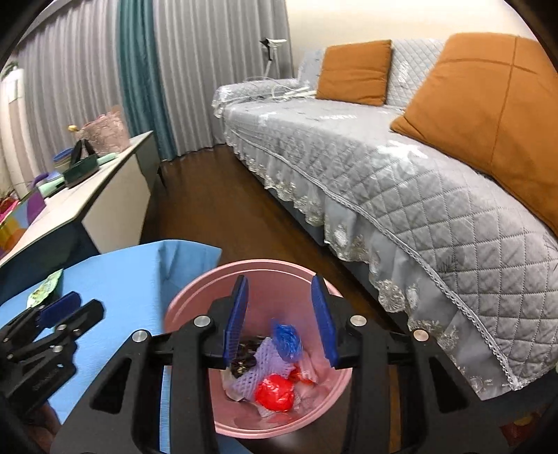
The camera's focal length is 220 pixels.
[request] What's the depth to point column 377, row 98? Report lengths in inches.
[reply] 31.9 inches.
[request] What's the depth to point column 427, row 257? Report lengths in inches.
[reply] 10.5 inches.
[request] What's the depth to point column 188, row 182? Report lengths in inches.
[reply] 52.3 inches.
